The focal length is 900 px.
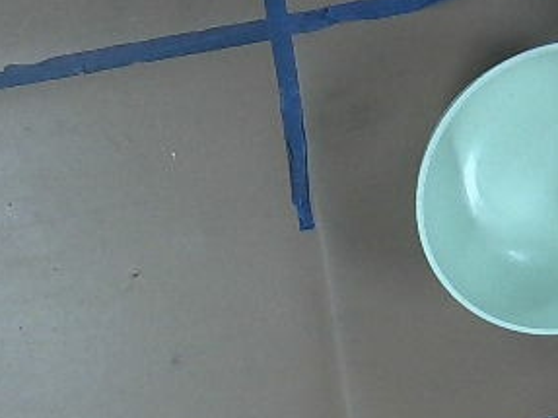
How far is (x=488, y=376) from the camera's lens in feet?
1.58

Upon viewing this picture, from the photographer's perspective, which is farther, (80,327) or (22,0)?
(80,327)

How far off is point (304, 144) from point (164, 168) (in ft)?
0.23

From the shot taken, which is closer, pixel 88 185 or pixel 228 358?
pixel 88 185

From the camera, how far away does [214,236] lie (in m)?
0.46

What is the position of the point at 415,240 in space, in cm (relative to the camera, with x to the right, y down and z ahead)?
(7.0, 1.6, 46.1)

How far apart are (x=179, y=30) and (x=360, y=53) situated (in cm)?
8.6

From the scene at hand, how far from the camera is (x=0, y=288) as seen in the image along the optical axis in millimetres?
456

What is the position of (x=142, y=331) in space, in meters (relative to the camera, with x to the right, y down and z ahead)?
(-0.071, 0.064, 0.466)

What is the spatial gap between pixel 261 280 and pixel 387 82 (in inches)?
4.64

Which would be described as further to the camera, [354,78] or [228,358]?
[228,358]

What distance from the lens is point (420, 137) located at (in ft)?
1.47

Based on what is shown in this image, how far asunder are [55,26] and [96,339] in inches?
6.24

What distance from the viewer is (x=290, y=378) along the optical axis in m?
0.48

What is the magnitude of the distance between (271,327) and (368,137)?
111 millimetres

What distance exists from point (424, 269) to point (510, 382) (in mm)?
83

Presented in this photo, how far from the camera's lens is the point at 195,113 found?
43.8 cm

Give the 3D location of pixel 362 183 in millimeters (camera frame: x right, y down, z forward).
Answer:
(42, -13, 452)

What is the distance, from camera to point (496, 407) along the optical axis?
488 millimetres

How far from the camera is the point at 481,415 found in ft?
1.60

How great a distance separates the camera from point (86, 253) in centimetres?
45.4
